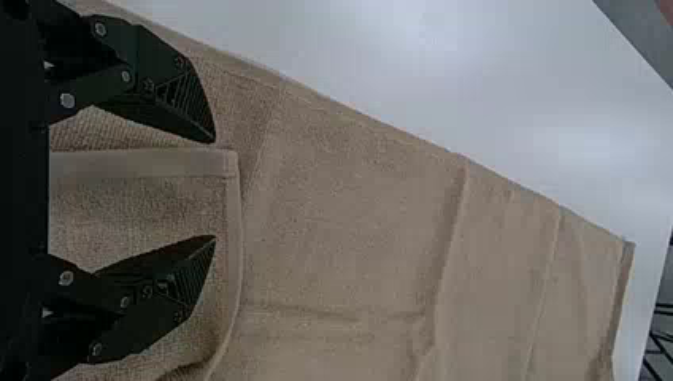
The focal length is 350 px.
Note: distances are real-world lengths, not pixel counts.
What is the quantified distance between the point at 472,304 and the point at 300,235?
0.682ft

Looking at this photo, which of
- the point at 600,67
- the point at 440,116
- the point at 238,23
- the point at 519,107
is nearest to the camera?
the point at 238,23

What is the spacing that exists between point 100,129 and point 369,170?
176 millimetres

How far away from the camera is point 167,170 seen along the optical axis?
7.82 inches

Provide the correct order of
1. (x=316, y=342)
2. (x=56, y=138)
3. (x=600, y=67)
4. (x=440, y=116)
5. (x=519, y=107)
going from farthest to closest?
(x=600, y=67)
(x=519, y=107)
(x=440, y=116)
(x=316, y=342)
(x=56, y=138)

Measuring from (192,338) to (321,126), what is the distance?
0.164 meters

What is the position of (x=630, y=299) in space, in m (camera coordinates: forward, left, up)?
(0.525, -0.454, -0.170)

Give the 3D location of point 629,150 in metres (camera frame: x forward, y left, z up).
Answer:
(0.482, -0.415, 0.056)

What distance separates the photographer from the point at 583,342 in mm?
461

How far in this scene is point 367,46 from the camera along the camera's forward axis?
26.7 centimetres

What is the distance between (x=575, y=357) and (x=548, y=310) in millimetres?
105

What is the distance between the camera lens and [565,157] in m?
0.409

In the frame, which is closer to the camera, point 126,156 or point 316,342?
point 126,156

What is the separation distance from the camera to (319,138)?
0.246m

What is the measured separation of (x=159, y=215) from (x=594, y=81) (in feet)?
1.652

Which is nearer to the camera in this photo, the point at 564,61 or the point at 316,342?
the point at 316,342

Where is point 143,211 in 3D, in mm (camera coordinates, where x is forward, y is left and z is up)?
(196, 110, -13)

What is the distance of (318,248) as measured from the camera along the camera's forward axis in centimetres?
25.2

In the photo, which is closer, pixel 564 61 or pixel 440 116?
pixel 440 116

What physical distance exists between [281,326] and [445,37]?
0.905 ft

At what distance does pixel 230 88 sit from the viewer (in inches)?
8.50

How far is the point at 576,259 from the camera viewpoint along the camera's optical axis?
438mm

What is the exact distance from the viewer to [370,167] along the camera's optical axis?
0.270 metres
